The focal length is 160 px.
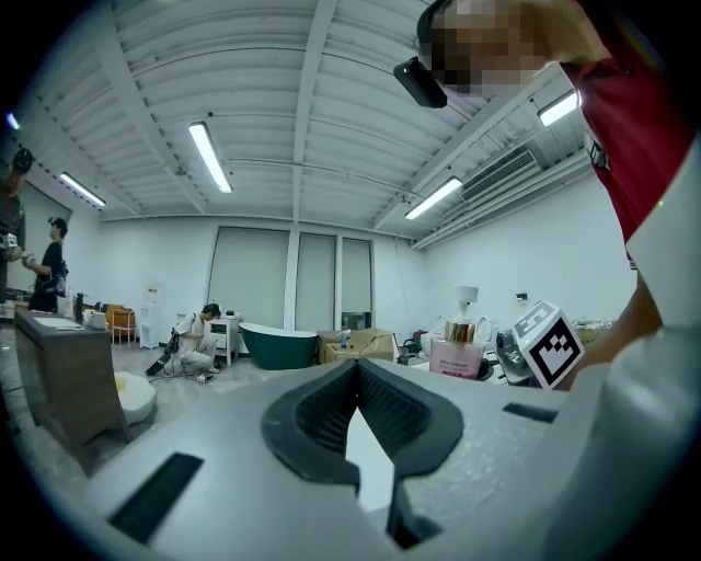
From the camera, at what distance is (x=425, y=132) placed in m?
1.50

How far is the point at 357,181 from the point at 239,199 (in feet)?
7.70

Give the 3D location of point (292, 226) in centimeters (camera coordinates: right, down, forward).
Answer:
(-132.5, -118.9, 345.4)

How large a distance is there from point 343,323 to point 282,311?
132.0 centimetres

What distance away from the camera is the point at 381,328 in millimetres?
3700

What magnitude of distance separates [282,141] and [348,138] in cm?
86.1

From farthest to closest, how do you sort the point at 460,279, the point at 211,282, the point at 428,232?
1. the point at 428,232
2. the point at 460,279
3. the point at 211,282

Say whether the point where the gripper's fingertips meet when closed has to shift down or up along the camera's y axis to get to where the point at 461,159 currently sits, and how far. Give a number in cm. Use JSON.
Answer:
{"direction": "up", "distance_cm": 178.4}

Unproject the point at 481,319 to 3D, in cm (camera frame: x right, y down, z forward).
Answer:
(218.9, 67.7, 236.2)

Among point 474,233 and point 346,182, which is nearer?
point 346,182

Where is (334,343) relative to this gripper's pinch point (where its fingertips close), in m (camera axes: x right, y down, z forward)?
(-0.280, 0.909, 2.275)

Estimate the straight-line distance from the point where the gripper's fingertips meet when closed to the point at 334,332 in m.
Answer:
2.90

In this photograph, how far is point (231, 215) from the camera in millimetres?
2842

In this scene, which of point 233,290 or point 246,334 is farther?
point 233,290

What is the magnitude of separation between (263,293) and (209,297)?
116.8 centimetres

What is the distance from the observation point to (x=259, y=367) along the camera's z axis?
2297mm

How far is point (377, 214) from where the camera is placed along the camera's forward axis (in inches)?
137.54

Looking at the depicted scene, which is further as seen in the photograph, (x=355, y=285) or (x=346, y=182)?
(x=355, y=285)

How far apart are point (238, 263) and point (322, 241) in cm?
190.9

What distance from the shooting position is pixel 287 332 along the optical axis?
8.819ft

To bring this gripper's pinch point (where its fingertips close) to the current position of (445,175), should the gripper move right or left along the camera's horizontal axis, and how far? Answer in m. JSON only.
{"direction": "right", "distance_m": 1.473}

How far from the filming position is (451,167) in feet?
6.50

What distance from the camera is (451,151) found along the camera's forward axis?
1.55 meters

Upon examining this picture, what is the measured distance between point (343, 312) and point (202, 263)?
323.3 centimetres

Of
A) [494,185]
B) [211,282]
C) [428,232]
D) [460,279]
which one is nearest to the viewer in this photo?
[494,185]

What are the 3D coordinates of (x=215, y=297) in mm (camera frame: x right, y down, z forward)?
(-2820, 365, 2812)

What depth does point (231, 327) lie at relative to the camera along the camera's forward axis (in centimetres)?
235.9
